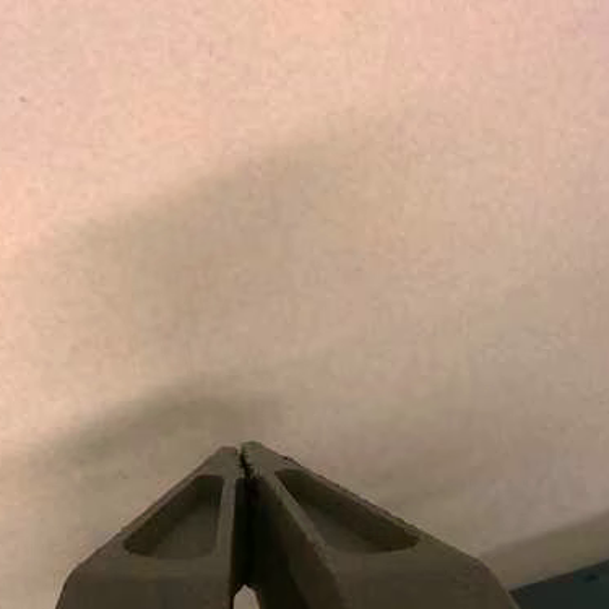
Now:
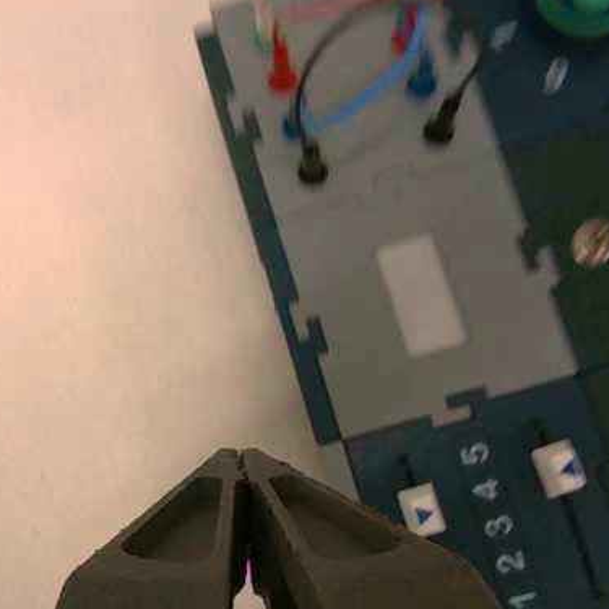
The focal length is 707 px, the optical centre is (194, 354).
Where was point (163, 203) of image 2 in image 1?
[149, 354]
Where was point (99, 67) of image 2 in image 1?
[74, 76]
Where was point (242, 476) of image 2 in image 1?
on the gripper
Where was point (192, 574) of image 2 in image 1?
on the gripper
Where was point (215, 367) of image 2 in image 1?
out of view
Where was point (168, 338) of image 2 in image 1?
hidden
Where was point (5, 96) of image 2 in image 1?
out of view
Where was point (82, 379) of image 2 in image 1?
out of view
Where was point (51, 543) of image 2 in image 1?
out of view
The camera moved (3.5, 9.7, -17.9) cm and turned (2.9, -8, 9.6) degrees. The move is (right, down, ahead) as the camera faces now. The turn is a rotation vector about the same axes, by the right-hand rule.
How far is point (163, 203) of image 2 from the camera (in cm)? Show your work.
In image 1: (149, 354)
Lens distortion: small
Without the rotation = (149, 354) rotated by (-2.9, 8, -9.6) degrees = (251, 389)
Disparity in y = 389 - 203 = 186 px
Pixels from centre = 389 - 354 = 35 px
Depth = (focal length * move down - pixels from centre * move ahead) / disparity = (707 * 9.7 - 35 * (-17.9)) / 186 = (6857.9 - (-626.5)) / 186 = 7484.4 / 186 = 40.2 cm
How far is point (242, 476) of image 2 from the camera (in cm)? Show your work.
In image 1: it moves with the camera, so can't triangulate
Estimated depth ~ 12.4 cm
